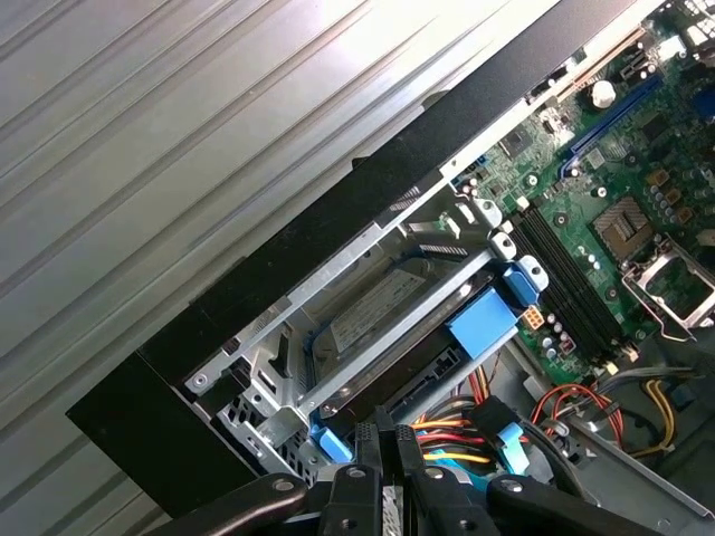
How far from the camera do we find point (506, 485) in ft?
0.350

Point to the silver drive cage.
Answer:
[292,393]

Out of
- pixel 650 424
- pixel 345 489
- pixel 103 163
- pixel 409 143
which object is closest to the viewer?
pixel 345 489

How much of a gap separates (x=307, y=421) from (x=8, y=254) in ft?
0.886

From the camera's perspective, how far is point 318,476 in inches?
7.37

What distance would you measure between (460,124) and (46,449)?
0.370m

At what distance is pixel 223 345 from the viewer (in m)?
0.165

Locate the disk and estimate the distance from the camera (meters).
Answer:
[374, 317], 0.252 meters

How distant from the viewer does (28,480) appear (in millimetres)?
330

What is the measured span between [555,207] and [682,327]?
13.7cm

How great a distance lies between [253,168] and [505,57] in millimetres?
211

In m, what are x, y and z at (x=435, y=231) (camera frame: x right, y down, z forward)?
(0.046, -0.025, 0.263)

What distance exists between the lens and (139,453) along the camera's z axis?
0.537ft

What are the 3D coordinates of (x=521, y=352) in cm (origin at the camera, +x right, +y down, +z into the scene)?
(13.5, 6.5, 36.4)

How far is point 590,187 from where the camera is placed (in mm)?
350

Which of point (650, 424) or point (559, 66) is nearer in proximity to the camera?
point (559, 66)

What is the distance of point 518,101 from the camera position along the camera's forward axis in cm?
17.1

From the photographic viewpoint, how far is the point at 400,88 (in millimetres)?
338

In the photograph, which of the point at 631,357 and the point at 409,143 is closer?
the point at 409,143
